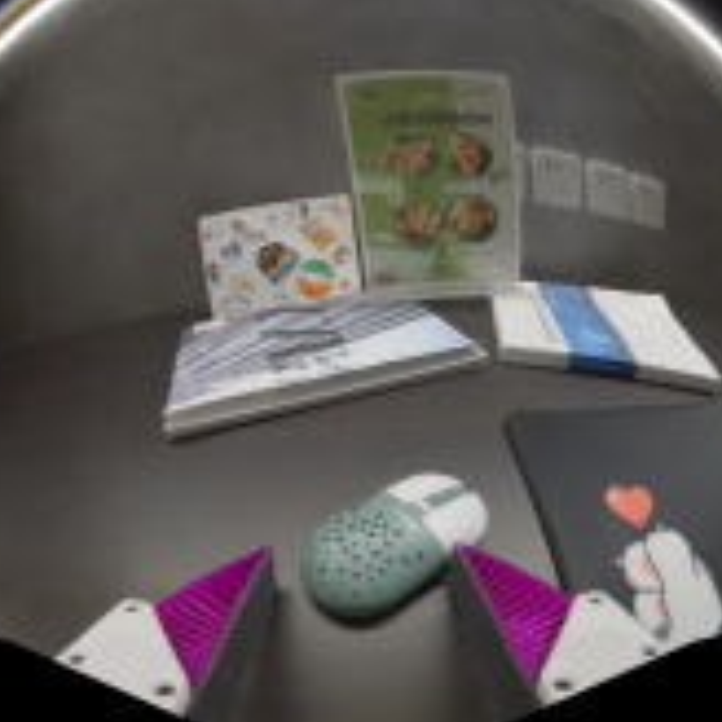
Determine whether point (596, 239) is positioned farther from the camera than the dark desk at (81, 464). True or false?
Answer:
true
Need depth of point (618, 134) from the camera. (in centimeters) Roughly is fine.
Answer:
around 44 centimeters
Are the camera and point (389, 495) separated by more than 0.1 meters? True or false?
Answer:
true
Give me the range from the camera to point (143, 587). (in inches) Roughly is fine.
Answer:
around 7 inches
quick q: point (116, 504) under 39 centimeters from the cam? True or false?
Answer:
true
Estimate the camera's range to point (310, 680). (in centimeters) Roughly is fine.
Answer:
around 13 centimeters
